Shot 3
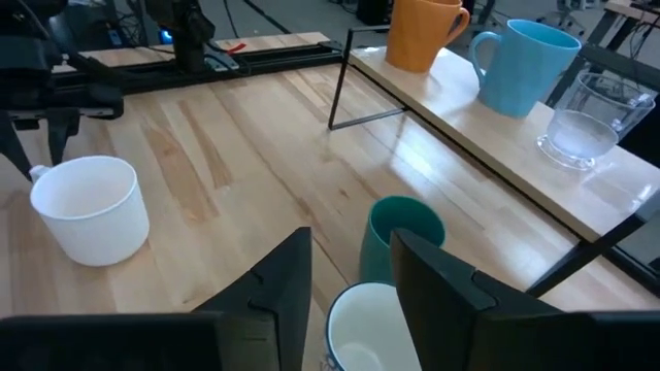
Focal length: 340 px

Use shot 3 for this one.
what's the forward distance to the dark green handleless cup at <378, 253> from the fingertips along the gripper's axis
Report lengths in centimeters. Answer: 18.6 centimeters.
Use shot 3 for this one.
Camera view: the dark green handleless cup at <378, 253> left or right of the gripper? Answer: Right.
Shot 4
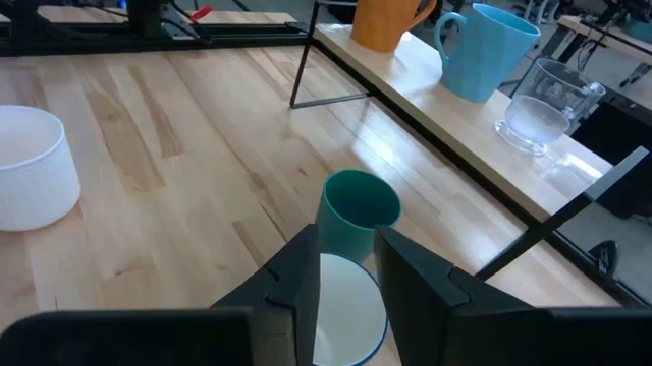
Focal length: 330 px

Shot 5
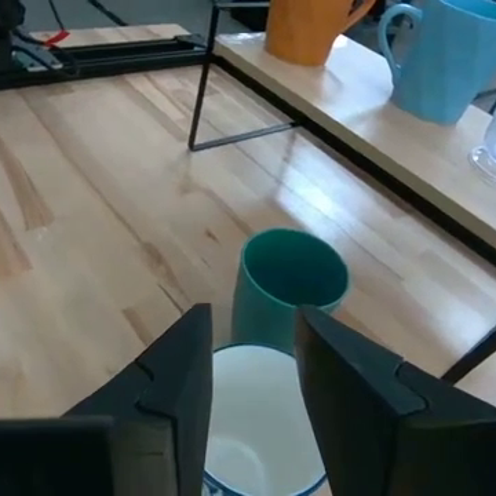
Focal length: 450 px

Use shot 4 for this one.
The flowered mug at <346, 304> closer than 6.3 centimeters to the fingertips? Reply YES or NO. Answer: NO.
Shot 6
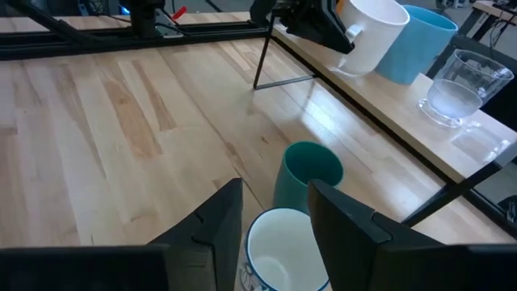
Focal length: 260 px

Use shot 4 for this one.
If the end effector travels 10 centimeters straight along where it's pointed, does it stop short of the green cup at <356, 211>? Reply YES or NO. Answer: YES.
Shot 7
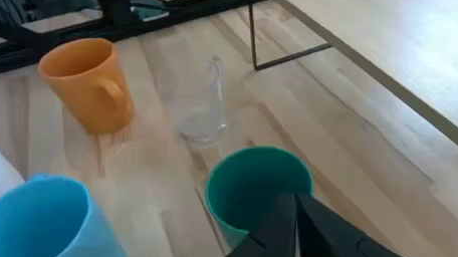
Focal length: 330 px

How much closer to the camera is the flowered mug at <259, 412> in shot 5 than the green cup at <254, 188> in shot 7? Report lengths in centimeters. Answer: 5.3 centimeters.
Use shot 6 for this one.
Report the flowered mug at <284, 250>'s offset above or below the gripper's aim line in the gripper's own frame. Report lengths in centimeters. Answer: Down by 12.5 centimeters.
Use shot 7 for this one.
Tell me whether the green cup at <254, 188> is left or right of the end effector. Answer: Left.
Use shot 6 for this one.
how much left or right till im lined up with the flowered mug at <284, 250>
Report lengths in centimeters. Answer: Right by 1.5 centimeters.
